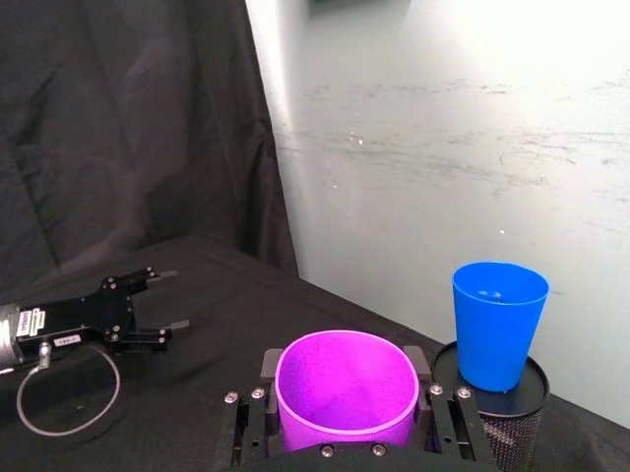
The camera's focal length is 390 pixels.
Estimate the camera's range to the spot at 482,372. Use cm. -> 28.0 cm
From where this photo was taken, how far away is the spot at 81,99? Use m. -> 0.738 m
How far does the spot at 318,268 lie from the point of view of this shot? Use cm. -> 111.0 cm
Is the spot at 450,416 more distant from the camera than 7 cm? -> yes
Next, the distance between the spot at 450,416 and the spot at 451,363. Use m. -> 0.205 m
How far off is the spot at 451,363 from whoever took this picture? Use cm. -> 31.8 cm
